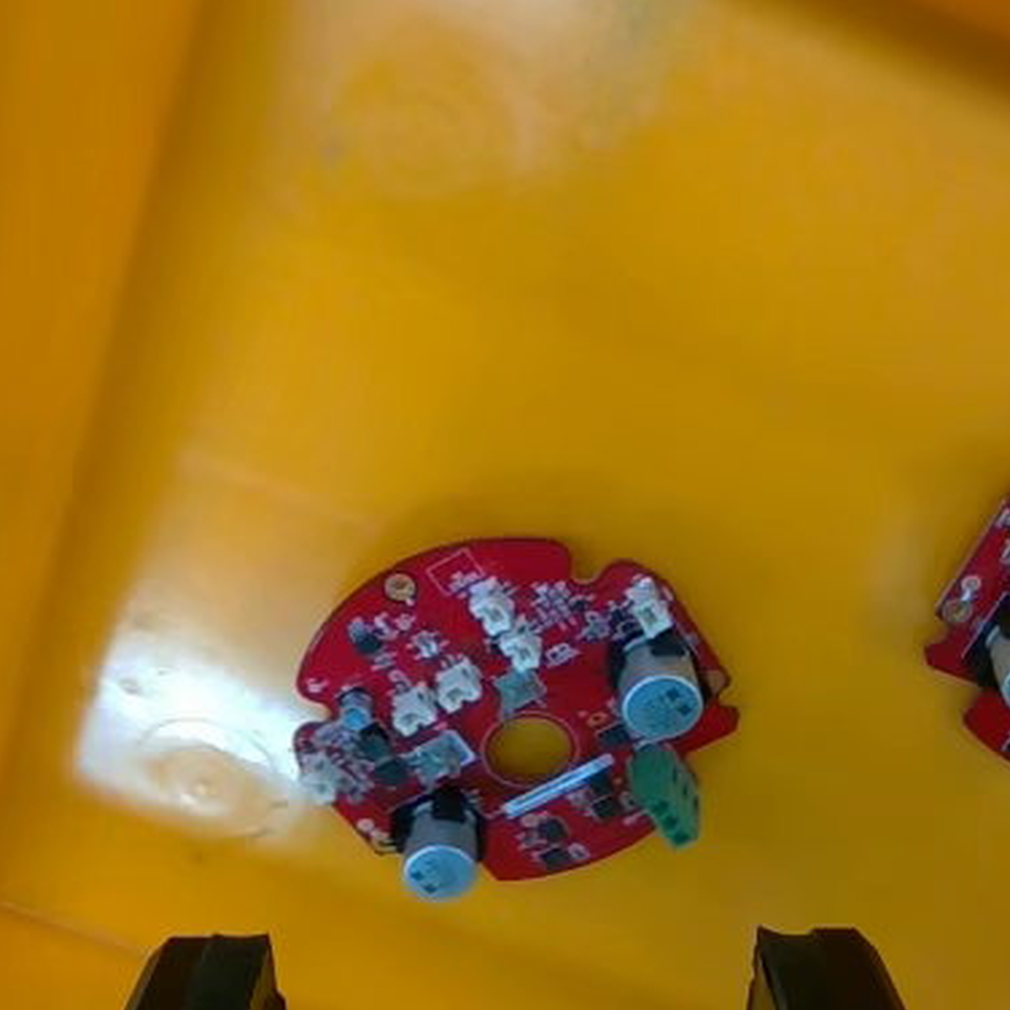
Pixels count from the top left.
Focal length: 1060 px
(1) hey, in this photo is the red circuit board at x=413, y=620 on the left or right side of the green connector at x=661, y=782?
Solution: left
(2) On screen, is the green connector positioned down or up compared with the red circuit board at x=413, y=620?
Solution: down
